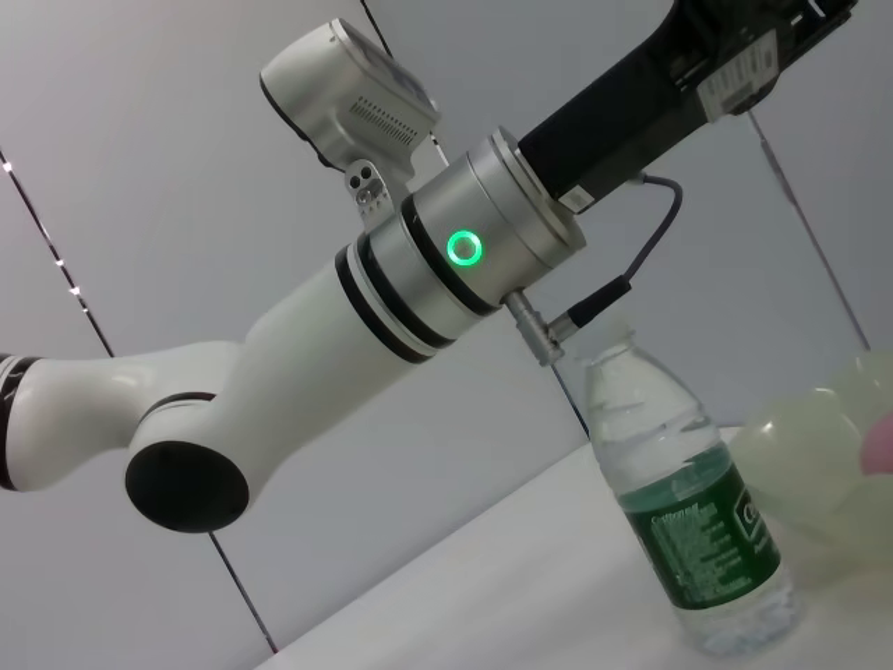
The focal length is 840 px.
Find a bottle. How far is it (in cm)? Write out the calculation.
Location: (671, 473)
Endpoints: (630, 522), (735, 467)
Size in the image = sqrt((735 - 630)**2 + (522 - 467)**2) = 119 px
True size ~ 5.7 cm
Distance from the camera = focal length * true size / size in the image = 840 * 5.7 / 119 = 40.2 cm
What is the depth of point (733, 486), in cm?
40.2
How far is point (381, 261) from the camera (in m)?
0.342
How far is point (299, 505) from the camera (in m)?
0.829
